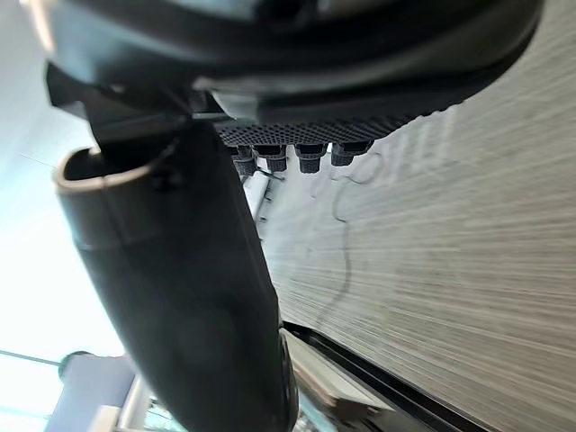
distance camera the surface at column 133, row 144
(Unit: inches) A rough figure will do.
approx. 2 in
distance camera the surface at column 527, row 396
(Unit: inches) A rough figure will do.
approx. 21 in
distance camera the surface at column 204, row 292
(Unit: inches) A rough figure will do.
approx. 2 in
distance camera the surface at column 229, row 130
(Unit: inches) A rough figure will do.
approx. 3 in
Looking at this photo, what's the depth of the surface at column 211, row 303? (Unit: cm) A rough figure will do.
approx. 6 cm
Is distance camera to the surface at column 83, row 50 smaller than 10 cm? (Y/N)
Y
